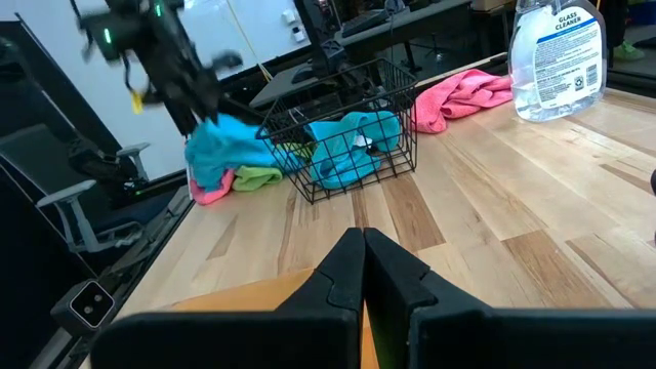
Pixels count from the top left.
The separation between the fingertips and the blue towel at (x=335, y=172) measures 14.6 inches.
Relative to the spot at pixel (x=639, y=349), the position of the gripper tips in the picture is higher.
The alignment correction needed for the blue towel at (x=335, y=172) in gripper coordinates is 0.3 inches left and 3.7 inches down.
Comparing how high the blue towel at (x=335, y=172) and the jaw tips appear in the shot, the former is higher.
